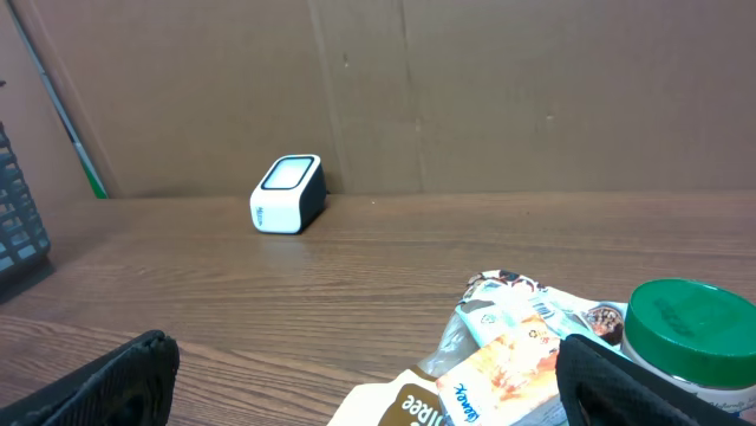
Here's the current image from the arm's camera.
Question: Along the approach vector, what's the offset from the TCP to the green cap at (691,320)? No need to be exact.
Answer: That'd be 10 cm.

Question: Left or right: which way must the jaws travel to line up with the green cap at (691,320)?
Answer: Hmm, right.

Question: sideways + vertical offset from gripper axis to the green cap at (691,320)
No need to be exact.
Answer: It's 18 cm to the right and 8 cm down.

